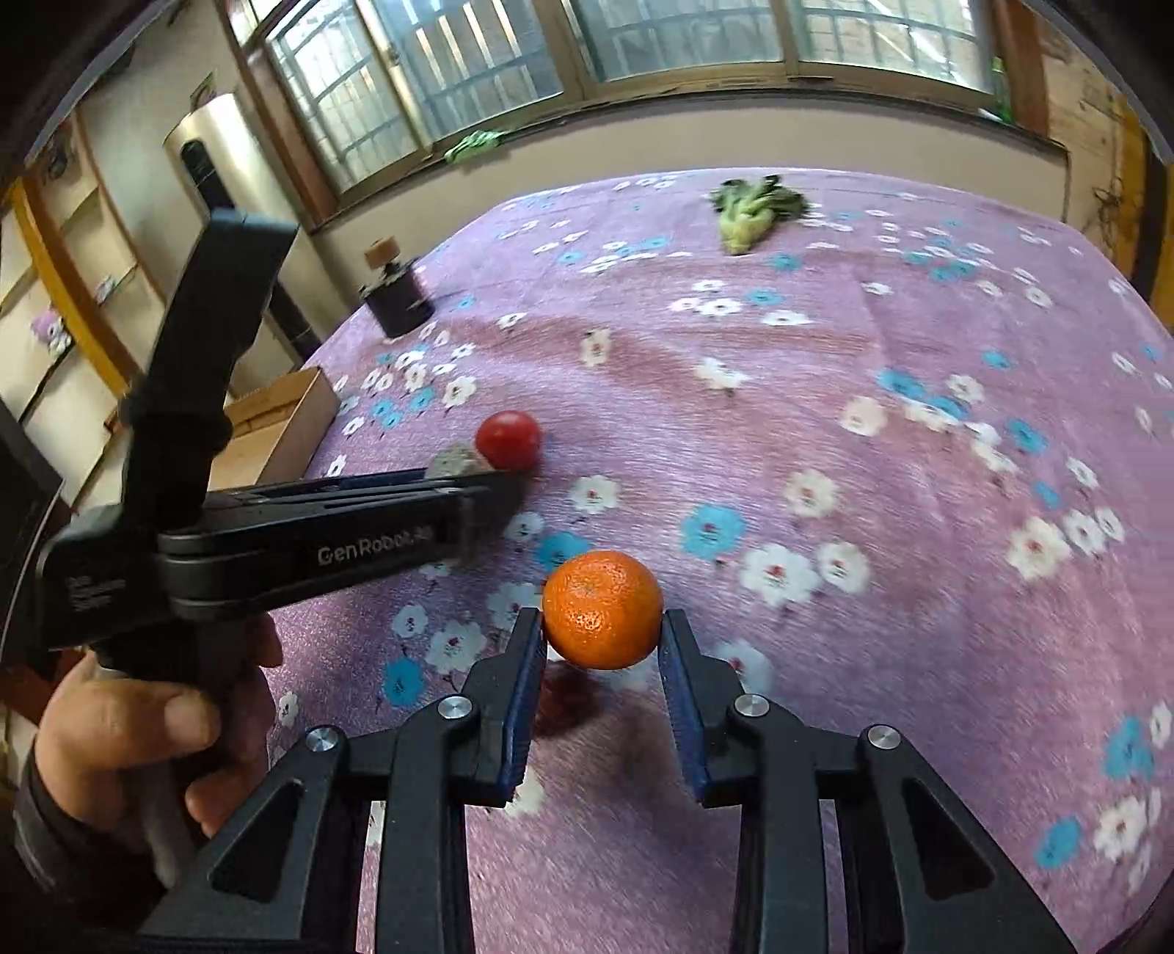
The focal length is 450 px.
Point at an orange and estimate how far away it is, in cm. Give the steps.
Pixel: (601, 601)
Edges: (542, 610), (662, 610)
Apparent size = 662 - 542 = 120 px
Physical size ≈ 3.1 cm
Distance = focal length · physical size / apparent size = 450 · 3.1 / 120 = 11.6 cm
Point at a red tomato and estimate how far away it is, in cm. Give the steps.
Pixel: (507, 442)
Edges: (475, 441), (540, 441)
Apparent size = 540 - 475 = 65 px
Physical size ≈ 3.0 cm
Distance = focal length · physical size / apparent size = 450 · 3.0 / 65 = 20.8 cm
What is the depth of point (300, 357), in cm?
160.6
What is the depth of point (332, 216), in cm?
141.8
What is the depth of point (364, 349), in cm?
37.7
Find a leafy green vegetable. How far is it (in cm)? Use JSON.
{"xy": [748, 210], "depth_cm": 29.7}
